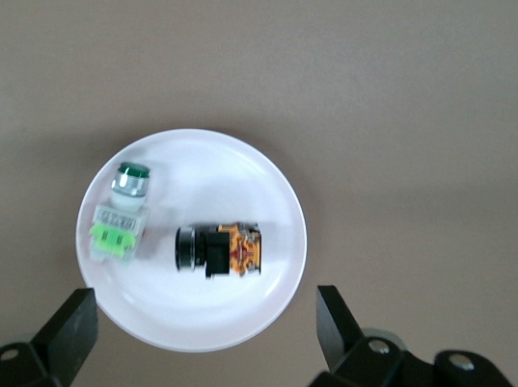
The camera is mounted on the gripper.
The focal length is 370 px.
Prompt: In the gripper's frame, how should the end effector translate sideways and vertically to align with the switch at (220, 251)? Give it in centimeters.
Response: 0.4 to the right; 2.7 down

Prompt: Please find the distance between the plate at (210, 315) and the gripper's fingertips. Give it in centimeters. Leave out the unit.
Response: 17.8

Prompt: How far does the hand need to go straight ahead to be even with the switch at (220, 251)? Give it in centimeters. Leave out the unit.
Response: 12.1

